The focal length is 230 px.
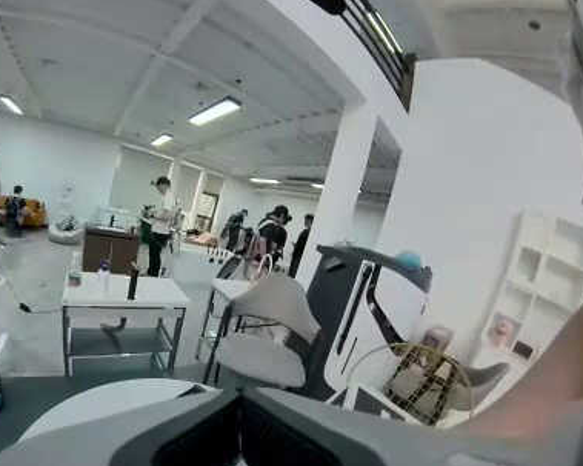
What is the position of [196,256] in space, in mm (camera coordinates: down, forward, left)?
(394, 3989, 1735)

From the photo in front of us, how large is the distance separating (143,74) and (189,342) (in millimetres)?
3473

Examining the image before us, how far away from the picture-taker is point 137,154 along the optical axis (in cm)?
492.3

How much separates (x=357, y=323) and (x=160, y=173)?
5877 mm

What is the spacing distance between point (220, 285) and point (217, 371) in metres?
0.752

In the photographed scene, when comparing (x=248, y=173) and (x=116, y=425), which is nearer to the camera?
(x=116, y=425)

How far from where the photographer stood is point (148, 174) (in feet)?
16.919

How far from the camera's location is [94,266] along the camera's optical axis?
8.069 ft

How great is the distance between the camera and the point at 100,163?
14.643ft

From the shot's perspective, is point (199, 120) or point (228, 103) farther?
point (199, 120)

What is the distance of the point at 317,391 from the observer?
1255 millimetres

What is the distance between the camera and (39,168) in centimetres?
343.4

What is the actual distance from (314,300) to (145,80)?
3286 mm

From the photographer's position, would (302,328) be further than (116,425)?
Yes

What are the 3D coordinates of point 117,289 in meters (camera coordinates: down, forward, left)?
(0.294, 1.032, 0.959)

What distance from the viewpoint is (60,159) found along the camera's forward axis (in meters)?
3.774

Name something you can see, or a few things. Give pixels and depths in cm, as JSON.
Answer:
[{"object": "table", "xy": [86, 409], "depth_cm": 21.6}]

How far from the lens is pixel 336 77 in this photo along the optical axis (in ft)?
6.148
